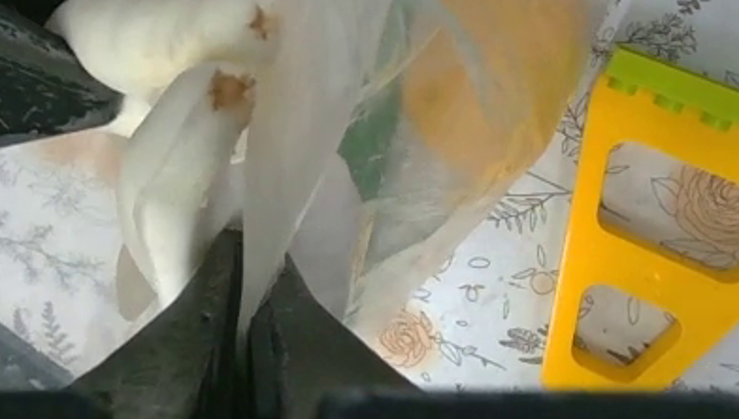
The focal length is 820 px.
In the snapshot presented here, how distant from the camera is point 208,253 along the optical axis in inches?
5.09

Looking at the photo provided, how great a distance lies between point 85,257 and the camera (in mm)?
388

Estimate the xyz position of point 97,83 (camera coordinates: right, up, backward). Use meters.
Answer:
(-0.047, 0.022, -0.135)

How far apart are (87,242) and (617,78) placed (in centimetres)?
24.8

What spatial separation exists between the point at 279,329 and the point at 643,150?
0.254 metres

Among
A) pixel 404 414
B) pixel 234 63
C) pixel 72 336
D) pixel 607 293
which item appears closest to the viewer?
pixel 404 414

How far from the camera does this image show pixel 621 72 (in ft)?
0.969

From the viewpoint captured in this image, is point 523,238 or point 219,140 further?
point 523,238

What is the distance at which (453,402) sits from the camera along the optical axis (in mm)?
35

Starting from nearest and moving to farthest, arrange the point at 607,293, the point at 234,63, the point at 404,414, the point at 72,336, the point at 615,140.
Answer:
the point at 404,414, the point at 234,63, the point at 615,140, the point at 607,293, the point at 72,336

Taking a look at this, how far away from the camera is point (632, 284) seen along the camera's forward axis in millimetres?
324

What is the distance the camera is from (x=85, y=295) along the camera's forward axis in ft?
1.291

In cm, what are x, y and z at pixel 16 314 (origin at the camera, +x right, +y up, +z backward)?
(-18.3, -5.5, -40.5)

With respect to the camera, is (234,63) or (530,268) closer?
(234,63)

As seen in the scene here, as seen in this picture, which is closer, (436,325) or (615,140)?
(615,140)

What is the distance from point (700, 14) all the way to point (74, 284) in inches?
11.75

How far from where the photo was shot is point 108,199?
37.7 centimetres

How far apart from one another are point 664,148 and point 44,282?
0.289 metres

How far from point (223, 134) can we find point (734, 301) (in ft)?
0.811

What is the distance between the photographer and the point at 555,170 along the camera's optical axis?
0.332m

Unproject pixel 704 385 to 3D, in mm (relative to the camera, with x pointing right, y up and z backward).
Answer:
(127, -67, -341)

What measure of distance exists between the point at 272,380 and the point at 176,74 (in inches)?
2.52

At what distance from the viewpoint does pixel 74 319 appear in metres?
0.398
